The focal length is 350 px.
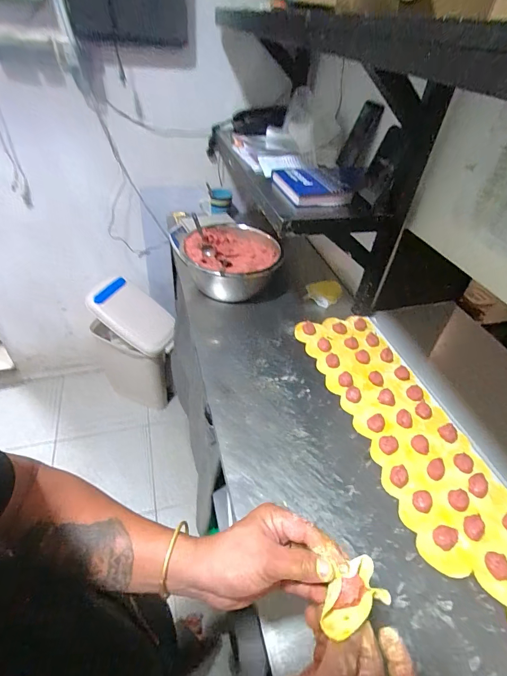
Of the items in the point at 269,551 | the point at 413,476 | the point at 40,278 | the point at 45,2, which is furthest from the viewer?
the point at 40,278

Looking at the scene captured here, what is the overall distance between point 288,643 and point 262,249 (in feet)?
2.90

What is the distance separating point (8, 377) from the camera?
1.61m

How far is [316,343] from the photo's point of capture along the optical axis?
876mm

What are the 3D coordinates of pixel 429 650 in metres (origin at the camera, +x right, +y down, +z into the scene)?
(0.235, 0.418, 0.460)

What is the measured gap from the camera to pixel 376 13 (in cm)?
51.3

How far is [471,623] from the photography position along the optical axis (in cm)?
48.7

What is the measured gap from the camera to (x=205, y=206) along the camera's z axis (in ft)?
4.21

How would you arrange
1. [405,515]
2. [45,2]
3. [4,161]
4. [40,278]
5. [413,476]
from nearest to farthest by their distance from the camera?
1. [405,515]
2. [413,476]
3. [45,2]
4. [4,161]
5. [40,278]

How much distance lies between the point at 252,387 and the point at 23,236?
1.13 m

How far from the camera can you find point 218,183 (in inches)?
51.96

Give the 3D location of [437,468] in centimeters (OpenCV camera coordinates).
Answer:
(34.2, 24.3, 64.6)

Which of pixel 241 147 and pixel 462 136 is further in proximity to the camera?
pixel 241 147

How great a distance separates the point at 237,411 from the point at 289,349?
232 mm

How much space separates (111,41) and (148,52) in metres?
0.10

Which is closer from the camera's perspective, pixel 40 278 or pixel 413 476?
pixel 413 476

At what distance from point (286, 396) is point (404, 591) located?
1.250ft

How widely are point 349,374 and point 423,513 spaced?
307 mm

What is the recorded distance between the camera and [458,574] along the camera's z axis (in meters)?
0.53

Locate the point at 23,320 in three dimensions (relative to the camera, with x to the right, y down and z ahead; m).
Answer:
(-0.998, -0.073, 1.495)

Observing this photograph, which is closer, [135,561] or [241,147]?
[135,561]

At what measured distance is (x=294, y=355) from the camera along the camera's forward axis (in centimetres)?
85.5

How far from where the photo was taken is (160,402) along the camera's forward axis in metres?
1.66
